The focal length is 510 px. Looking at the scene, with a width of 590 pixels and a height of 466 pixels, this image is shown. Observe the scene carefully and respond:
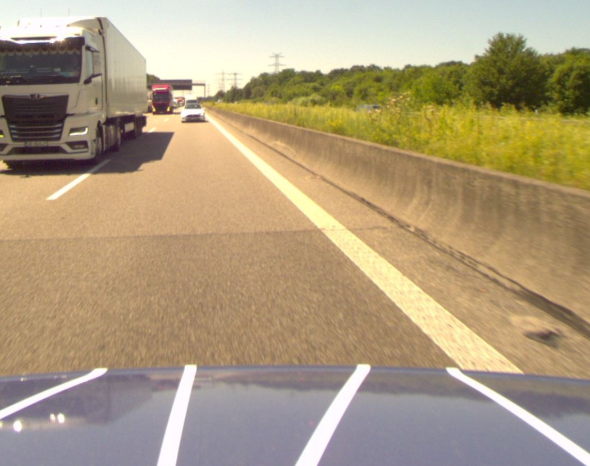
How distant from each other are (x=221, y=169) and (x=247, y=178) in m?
1.37

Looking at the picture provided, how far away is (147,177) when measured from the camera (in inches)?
439

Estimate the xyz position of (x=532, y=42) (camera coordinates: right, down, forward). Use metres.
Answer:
(30.45, -24.99, 70.51)

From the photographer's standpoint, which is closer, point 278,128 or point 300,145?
point 300,145

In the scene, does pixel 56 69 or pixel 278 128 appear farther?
pixel 278 128

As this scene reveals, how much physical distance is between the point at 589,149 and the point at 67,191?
27.0 feet

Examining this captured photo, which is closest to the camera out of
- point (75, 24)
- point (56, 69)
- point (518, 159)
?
point (518, 159)

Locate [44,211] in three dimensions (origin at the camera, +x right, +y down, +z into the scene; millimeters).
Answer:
(-4005, -255, 7739)

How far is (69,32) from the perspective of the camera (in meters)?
12.9

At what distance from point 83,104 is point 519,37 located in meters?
72.2

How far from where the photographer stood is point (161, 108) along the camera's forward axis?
210 ft

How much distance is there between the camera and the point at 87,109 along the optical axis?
1112 centimetres

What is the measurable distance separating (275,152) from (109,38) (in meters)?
5.99

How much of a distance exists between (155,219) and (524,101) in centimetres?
7567

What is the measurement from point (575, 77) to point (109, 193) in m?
83.9

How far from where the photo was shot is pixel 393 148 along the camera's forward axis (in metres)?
7.90

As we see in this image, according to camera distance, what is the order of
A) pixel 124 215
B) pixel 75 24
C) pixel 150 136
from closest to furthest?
1. pixel 124 215
2. pixel 75 24
3. pixel 150 136

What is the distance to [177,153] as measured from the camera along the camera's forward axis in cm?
1561

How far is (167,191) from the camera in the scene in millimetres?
9500

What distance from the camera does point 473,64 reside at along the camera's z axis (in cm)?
7940

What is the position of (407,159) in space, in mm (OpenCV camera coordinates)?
(1408, -966, 7035)

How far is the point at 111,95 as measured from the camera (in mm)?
14004

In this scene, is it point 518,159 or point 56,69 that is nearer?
point 518,159
